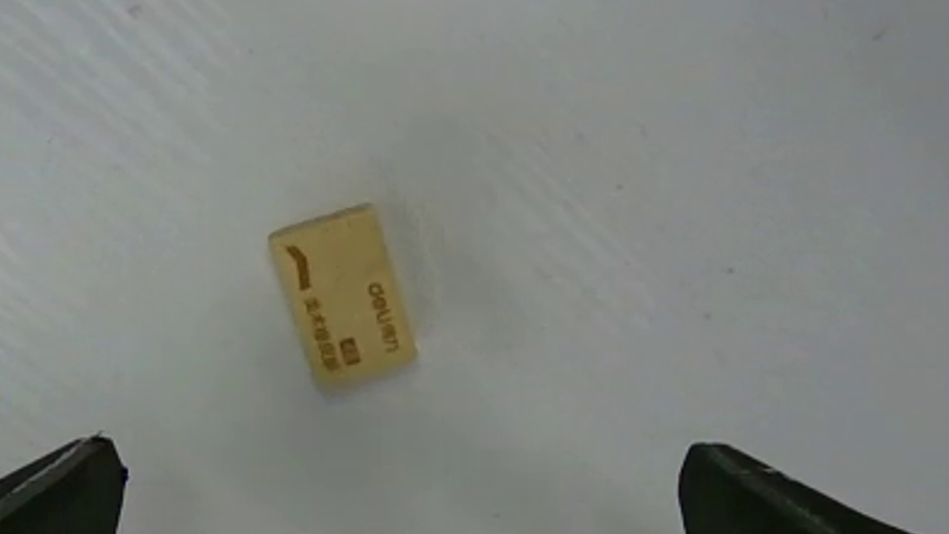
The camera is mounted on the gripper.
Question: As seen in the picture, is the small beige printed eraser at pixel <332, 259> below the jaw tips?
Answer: no

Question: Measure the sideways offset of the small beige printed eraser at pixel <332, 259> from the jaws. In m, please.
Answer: left: 0.013

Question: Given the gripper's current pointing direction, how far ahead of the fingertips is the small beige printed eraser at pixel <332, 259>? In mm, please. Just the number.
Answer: 52

